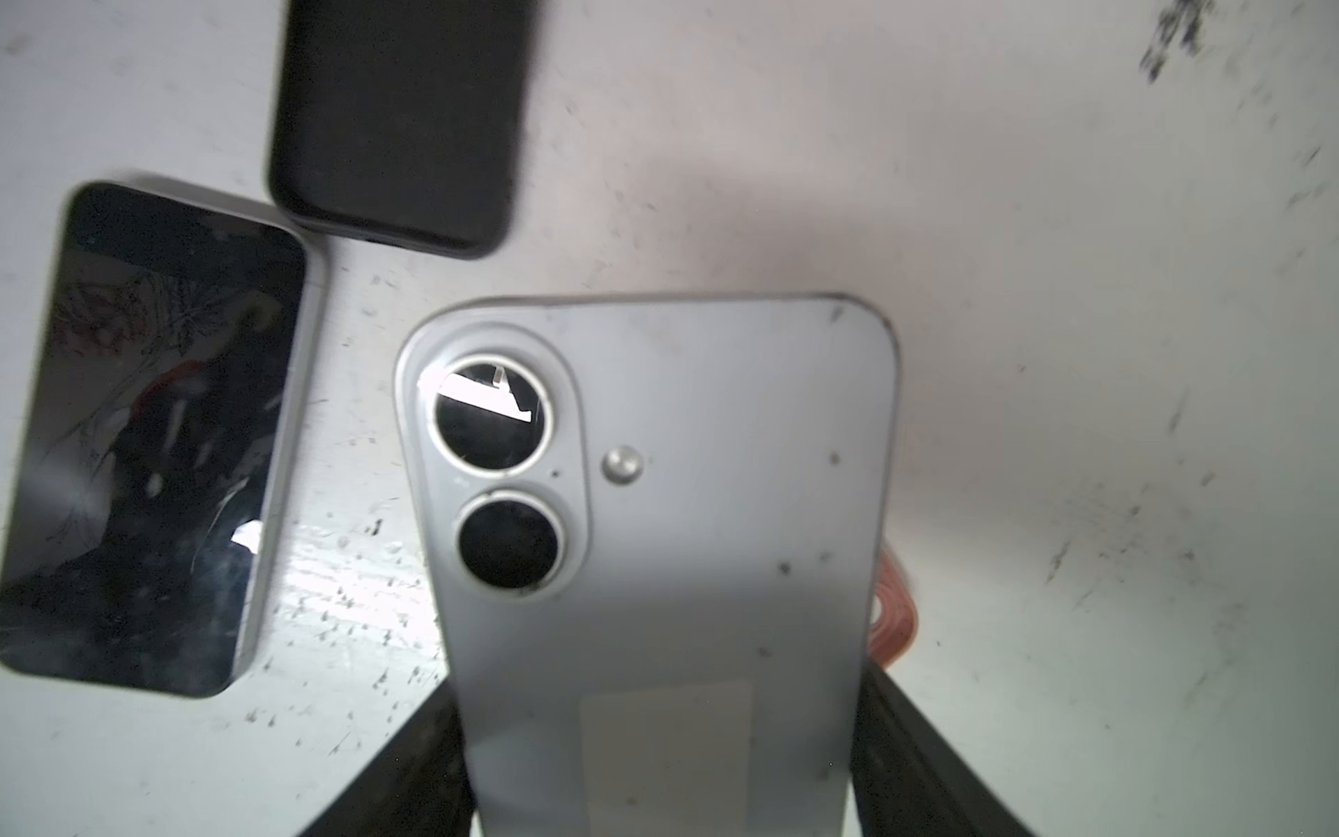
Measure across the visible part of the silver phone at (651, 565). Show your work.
Physical size ~ 6.5 cm
Opposite edges: (426, 565), (877, 565)
Size in the image = 877 - 426 = 451 px
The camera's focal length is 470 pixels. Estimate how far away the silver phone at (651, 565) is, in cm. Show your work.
Depth = focal length * physical size / size in the image = 470 * 6.5 / 451 = 6.8 cm
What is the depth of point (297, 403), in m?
0.16
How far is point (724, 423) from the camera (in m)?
0.06
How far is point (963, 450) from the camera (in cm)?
19.6
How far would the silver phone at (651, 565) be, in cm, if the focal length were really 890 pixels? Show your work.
Depth = focal length * physical size / size in the image = 890 * 6.5 / 451 = 12.8 cm
